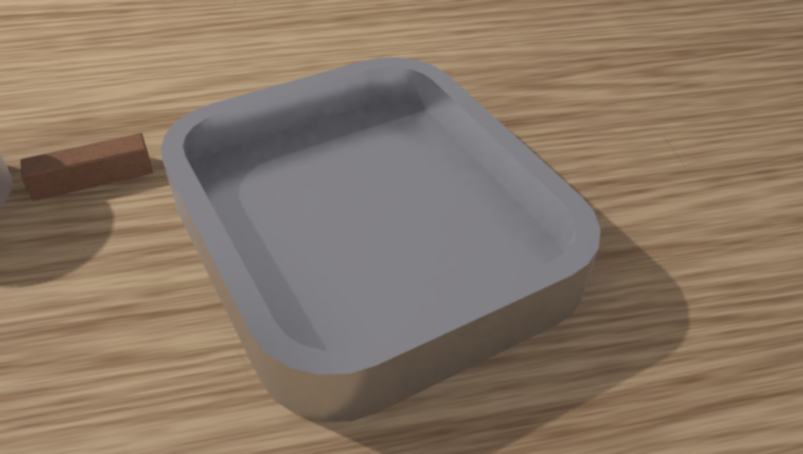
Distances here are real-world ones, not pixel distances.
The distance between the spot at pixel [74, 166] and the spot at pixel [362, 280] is 13.9 centimetres.
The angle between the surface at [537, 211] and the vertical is 0°.
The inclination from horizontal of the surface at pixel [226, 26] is 0°.
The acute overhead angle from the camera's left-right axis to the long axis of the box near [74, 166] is 23°.
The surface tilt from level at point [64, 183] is 90°.
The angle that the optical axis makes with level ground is 45°.
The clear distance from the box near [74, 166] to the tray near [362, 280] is 1.4 centimetres.
